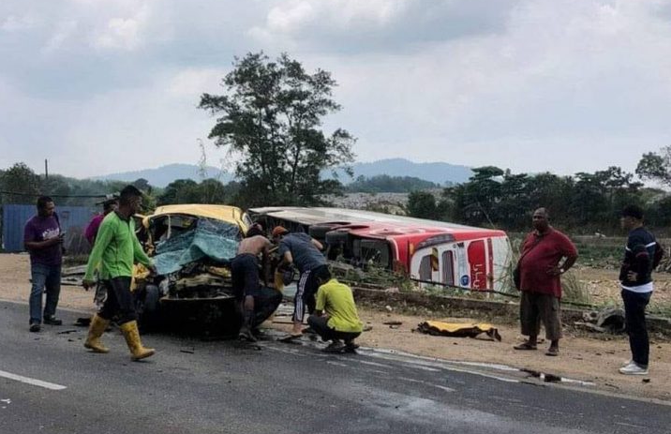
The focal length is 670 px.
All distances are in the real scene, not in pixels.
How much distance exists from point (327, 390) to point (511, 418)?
5.46 feet

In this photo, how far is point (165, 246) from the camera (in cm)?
962

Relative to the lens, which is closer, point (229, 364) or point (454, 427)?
point (454, 427)

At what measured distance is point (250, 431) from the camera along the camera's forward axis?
16.2 feet

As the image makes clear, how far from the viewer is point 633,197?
52.4 m

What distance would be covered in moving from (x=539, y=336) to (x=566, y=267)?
5.10 feet

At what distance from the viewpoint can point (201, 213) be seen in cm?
1027

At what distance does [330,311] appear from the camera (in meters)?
8.03

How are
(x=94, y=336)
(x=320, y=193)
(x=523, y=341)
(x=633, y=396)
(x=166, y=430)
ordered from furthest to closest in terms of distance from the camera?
(x=320, y=193) > (x=523, y=341) > (x=94, y=336) > (x=633, y=396) > (x=166, y=430)

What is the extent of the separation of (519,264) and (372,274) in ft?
15.1

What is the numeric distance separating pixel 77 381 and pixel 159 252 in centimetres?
342

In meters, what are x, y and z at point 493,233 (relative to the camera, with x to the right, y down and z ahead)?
(3.47, 0.37, 14.75)

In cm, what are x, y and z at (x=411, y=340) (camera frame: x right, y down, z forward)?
(101, 163, 885)

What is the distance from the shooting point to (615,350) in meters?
8.57

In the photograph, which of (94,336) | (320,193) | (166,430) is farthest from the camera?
(320,193)

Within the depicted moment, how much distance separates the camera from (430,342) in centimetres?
874

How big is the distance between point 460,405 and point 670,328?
16.0 feet

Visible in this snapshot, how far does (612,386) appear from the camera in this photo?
6.61 metres

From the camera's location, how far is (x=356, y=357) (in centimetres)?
772

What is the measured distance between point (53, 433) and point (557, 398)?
4.22 metres

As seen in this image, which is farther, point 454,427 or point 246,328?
point 246,328

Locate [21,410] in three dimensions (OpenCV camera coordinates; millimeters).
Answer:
(-2492, 1530, 5350)

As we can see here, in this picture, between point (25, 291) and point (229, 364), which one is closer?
point (229, 364)
